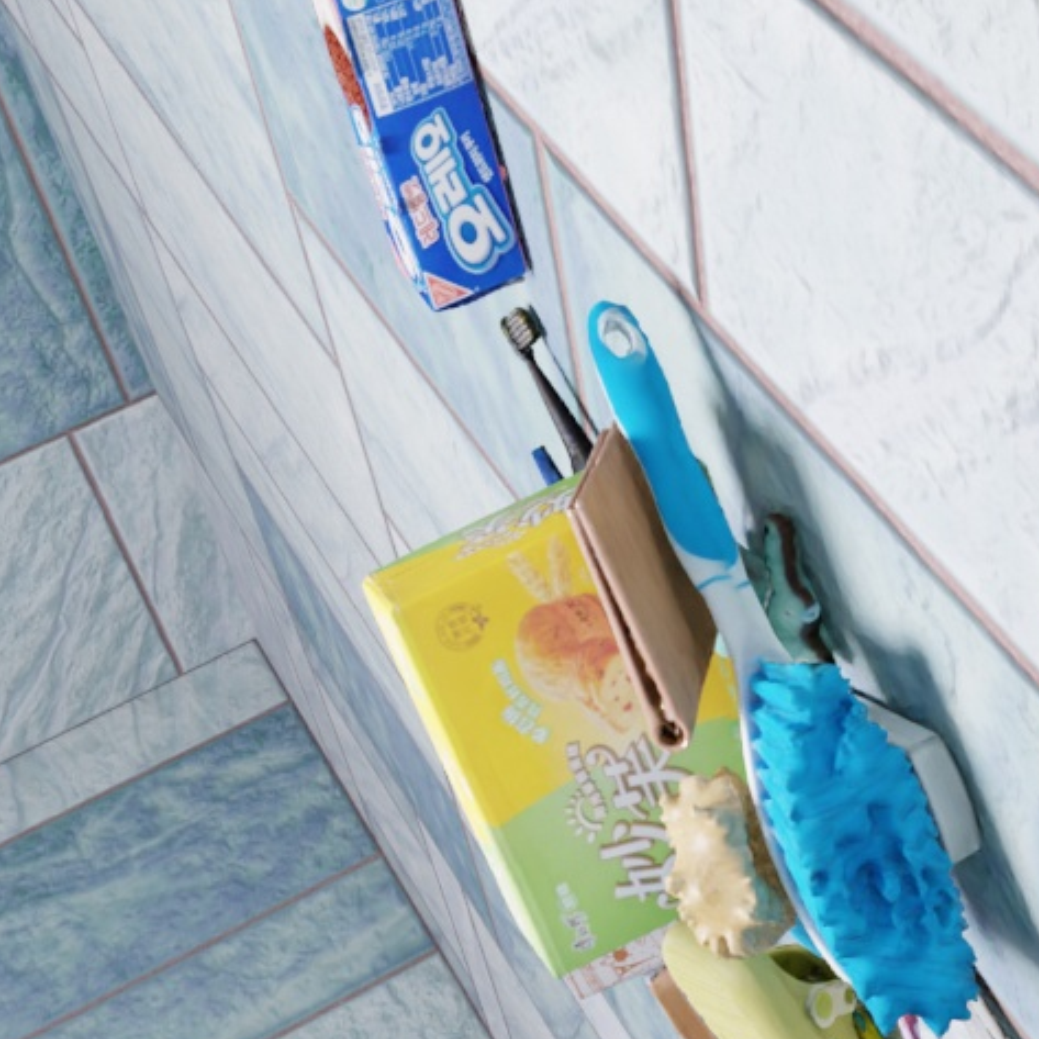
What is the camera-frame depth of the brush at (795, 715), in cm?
81.5
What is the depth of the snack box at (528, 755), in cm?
96.2
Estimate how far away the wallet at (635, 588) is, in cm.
83.5
